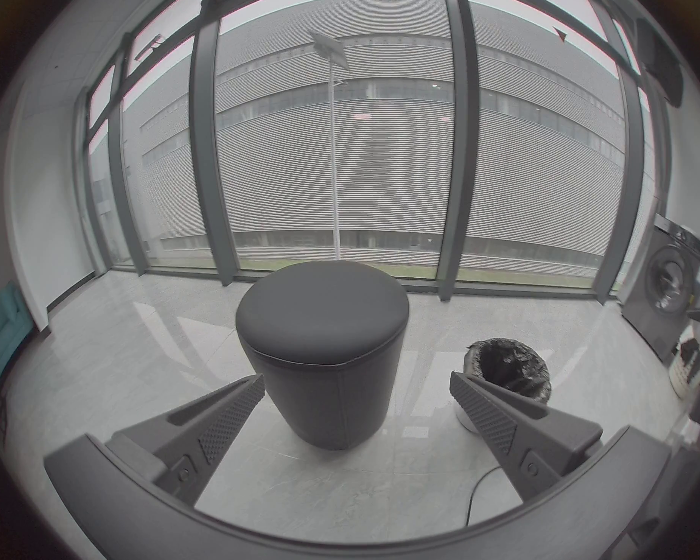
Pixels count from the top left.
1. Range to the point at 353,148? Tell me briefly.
Somewhere near 87.2 centimetres.
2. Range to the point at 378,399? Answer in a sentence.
I'd say 33.6 centimetres.
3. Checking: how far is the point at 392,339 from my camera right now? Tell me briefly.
27.1 centimetres or so.
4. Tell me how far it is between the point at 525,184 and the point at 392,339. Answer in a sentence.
My estimate is 116.6 centimetres.
